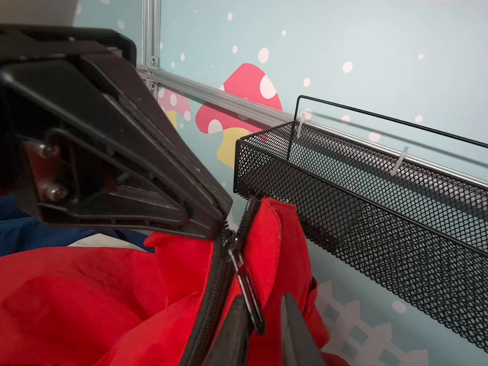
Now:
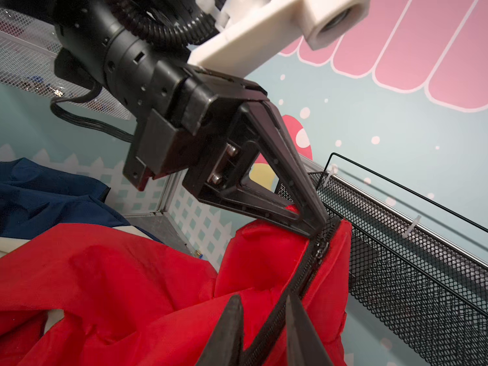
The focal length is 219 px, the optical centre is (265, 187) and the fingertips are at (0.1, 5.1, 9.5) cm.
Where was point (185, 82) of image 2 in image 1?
out of view
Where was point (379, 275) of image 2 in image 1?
[363, 231]
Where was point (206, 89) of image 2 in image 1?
out of view
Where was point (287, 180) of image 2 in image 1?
[145, 173]
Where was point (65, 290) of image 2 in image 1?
[3, 343]
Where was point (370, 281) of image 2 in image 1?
[353, 239]
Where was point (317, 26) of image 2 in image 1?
out of view
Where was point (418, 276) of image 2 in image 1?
[404, 225]
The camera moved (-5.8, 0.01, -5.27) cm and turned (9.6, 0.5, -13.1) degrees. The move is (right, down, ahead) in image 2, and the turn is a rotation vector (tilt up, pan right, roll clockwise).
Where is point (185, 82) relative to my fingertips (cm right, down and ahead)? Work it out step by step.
In image 1: out of view, so can't triangulate
Estimated depth: about 9.7 cm
Right of the camera: about -3.6 cm
Down from the camera: about -4.3 cm
Offset = (right, down, depth) - fingertips = (-3.6, -4.3, 9.7) - (0.1, 5.1, 9.5) = (-3.7, -9.4, 0.2) cm
Between the fingers? no
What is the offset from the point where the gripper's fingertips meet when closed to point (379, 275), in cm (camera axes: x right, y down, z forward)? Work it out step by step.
In image 1: (363, 231)
Lens distortion: small
With the camera's turn undone = (363, 231) rotated by (-9.6, -0.5, 13.1) degrees = (349, 293)
Disparity in x = 349 - 379 = -30 px
Pixels from centre = 349 - 265 = 84 px
Depth = (focal length * move right - pixels from centre * move ahead) / disparity = (219 * (-5.8) - 84 * (-5.27)) / (-30) = (-1270.2 - (-442.68)) / (-30) = -827.52 / (-30) = 27.6 cm
Right of the camera: about 14.4 cm
Down from the camera: about 10.5 cm
Offset = (right, down, depth) - fingertips = (14.4, 10.5, 27.6) - (0.1, 5.1, 9.5) = (14.3, 5.4, 18.1) cm
Between the fingers? no
